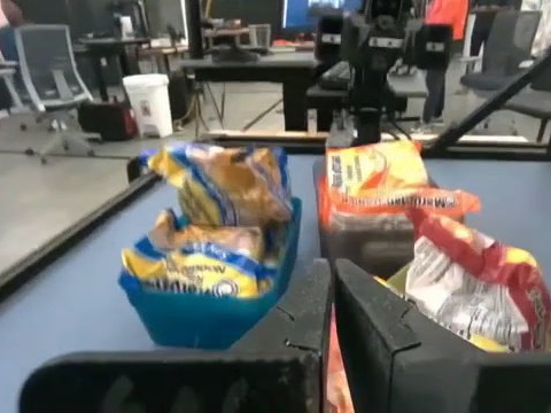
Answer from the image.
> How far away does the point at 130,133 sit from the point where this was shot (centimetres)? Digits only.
396.1
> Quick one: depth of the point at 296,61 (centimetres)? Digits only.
111.9
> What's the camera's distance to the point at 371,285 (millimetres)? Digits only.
84
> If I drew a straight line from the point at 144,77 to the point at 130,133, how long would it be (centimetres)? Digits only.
61.3
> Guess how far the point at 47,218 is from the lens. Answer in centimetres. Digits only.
249.2
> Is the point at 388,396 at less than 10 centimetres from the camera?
Yes.
